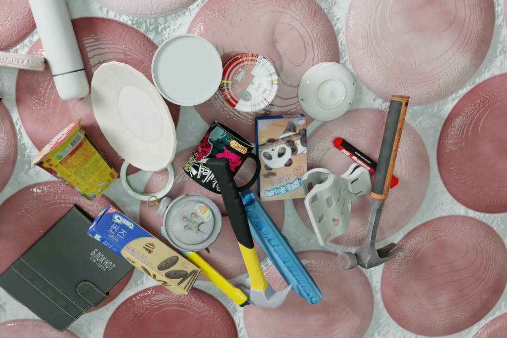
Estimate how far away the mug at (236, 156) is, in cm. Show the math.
Edge pixels: (199, 142), (256, 180)
Real size: about 11.8 cm
Size in the image = sqrt((256 - 199)^2 + (180 - 142)^2) = 69 px
Focal length: about 450 px
Depth = focal length * real size / size in the image = 450 * 11.8 / 69 = 77.0 cm
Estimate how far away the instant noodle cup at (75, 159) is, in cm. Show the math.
Edge pixels: (53, 138), (105, 190)
Real size: about 12.4 cm
Size in the image = sqrt((105 - 53)^2 + (190 - 138)^2) = 74 px
Depth = focal length * real size / size in the image = 450 * 12.4 / 74 = 75.4 cm
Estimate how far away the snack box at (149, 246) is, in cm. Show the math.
Edge pixels: (96, 217), (193, 284)
Real size: about 21.1 cm
Size in the image = sqrt((193 - 96)^2 + (284 - 217)^2) = 118 px
Depth = focal length * real size / size in the image = 450 * 21.1 / 118 = 80.5 cm
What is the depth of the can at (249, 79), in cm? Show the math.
Edge pixels: (249, 53), (249, 112)
Real size: about 9.6 cm
Size in the image = 112 - 53 = 59 px
Depth = focal length * real size / size in the image = 450 * 9.6 / 59 = 73.2 cm
